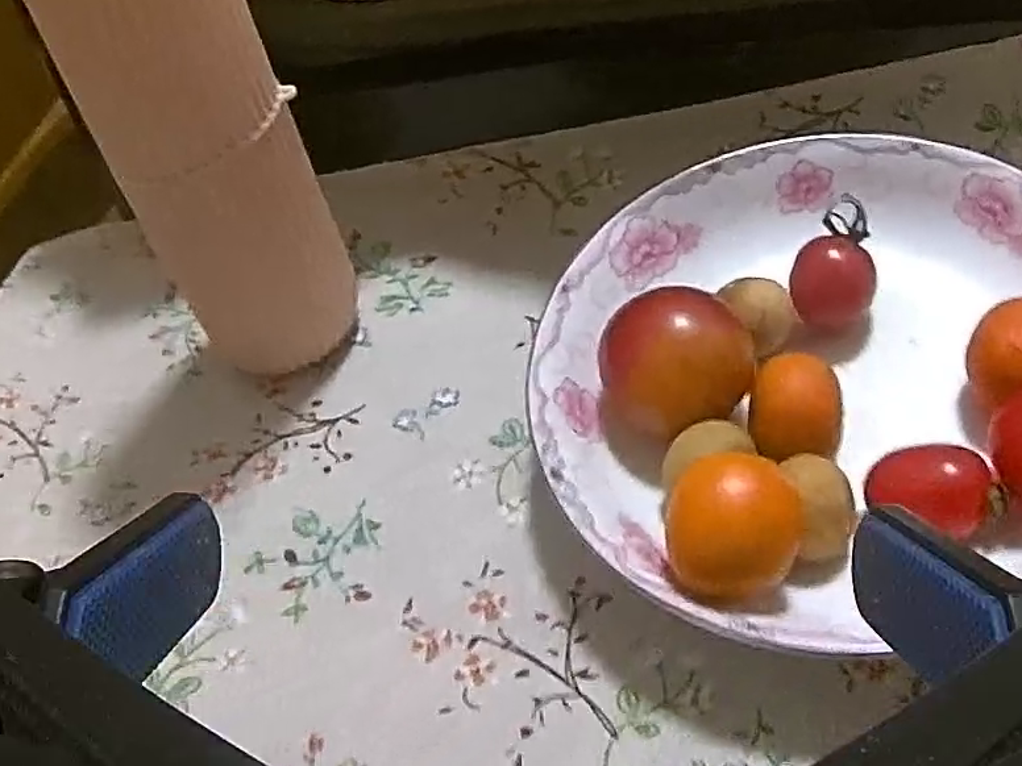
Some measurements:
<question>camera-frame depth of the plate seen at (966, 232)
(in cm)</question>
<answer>29.8 centimetres</answer>
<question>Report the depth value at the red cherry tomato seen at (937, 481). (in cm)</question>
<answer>22.6 centimetres</answer>
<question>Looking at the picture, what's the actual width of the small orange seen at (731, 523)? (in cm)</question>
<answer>3.2 centimetres</answer>
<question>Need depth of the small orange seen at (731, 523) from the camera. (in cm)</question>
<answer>21.3 centimetres</answer>
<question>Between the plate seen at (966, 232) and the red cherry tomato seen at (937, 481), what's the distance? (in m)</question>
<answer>0.104 metres</answer>
